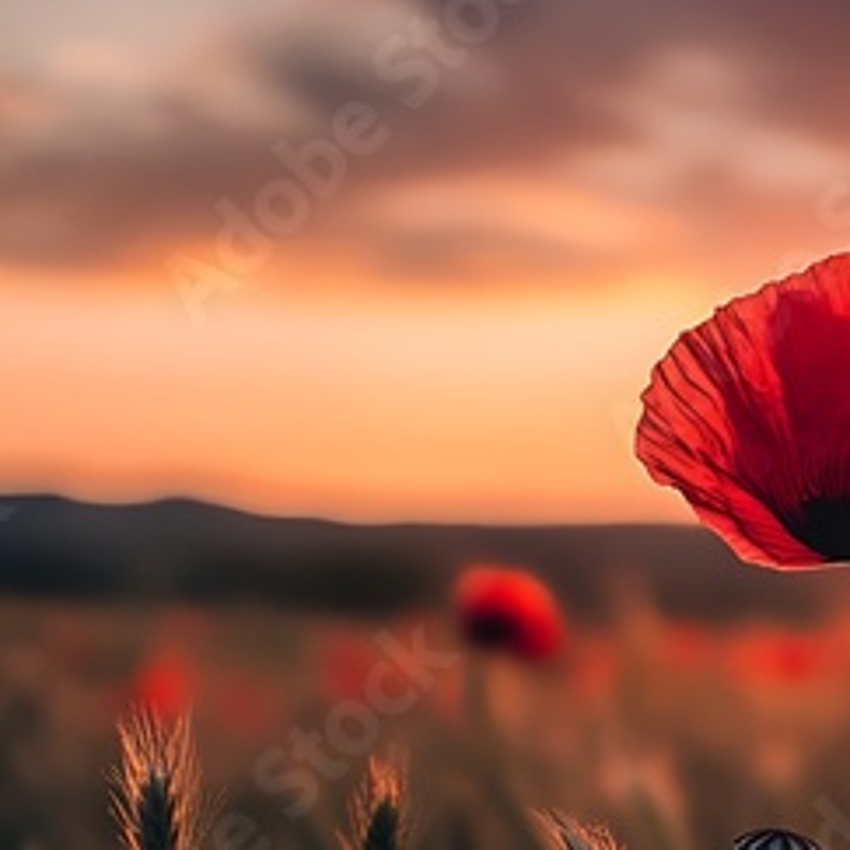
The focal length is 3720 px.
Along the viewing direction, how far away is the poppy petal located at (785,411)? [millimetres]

553 millimeters.

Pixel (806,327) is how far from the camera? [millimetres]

549 millimeters.

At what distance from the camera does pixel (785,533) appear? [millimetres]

558 millimeters.

